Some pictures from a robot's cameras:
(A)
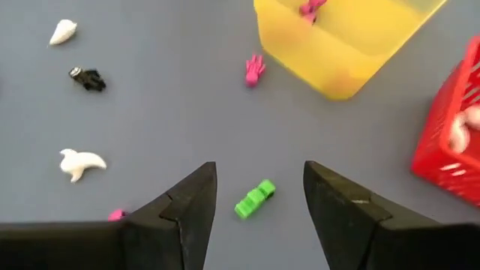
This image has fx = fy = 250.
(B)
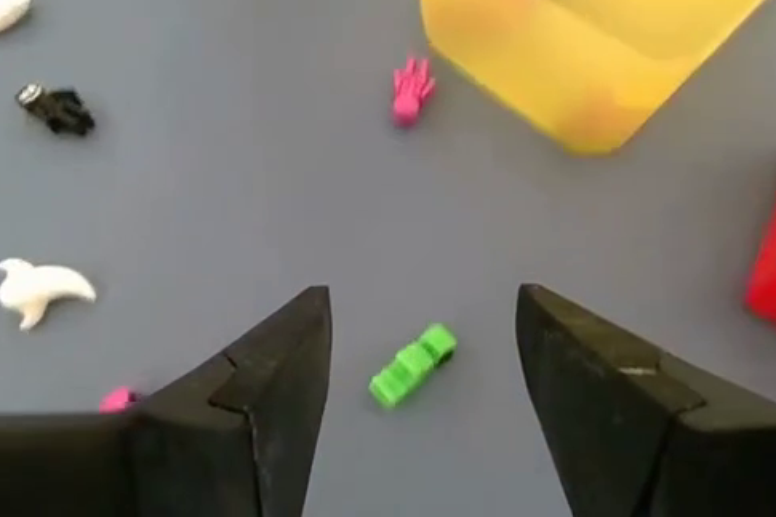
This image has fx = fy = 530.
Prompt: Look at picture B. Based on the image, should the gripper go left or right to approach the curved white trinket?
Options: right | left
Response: left

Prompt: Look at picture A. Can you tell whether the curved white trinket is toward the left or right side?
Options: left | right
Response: left

